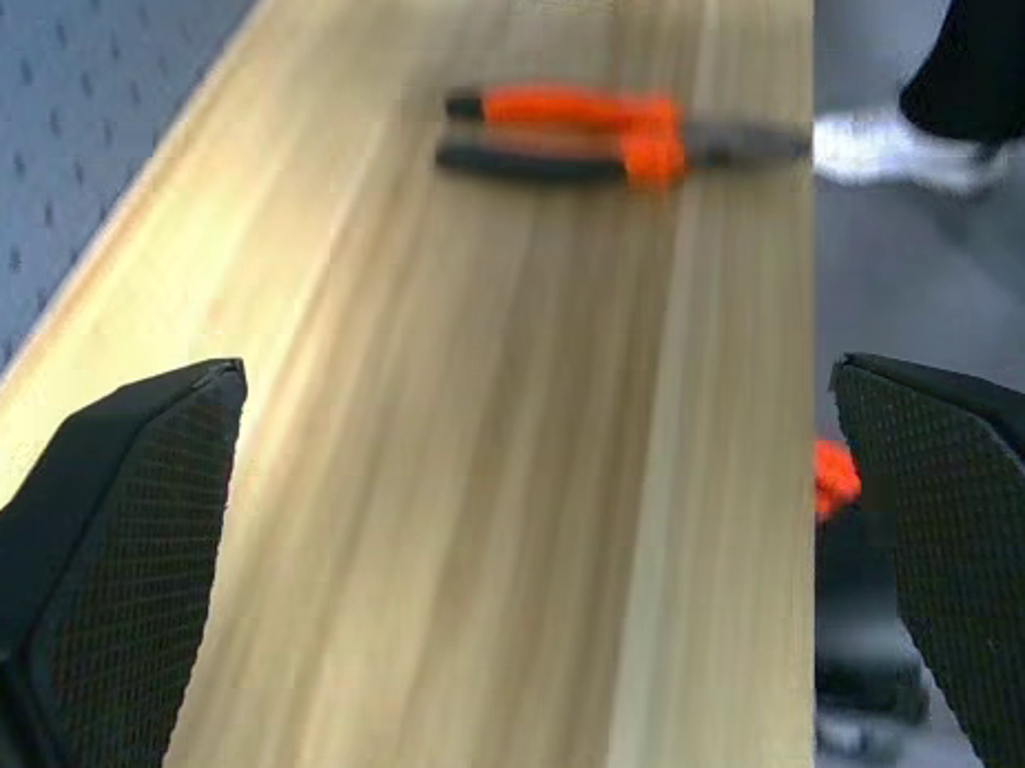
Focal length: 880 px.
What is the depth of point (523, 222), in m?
0.379
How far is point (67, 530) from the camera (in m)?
0.065
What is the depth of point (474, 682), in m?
0.268
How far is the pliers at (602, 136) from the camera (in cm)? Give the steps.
Real span ≈ 15.9 cm
Opposite edges: (453, 130), (809, 146)
Span in the image = √((809 - 453)² + (146 - 130)²) = 356 px
Depth = focal length · real span / span in the image = 880 · 15.9 / 356 = 39.3 cm
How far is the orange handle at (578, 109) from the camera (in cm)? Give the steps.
Real span ≈ 8.5 cm
Opposite edges: (483, 106), (680, 113)
Span in the image = √((680 - 483)² + (113 - 106)²) = 197 px
Depth = focal length · real span / span in the image = 880 · 8.5 / 197 = 38.0 cm
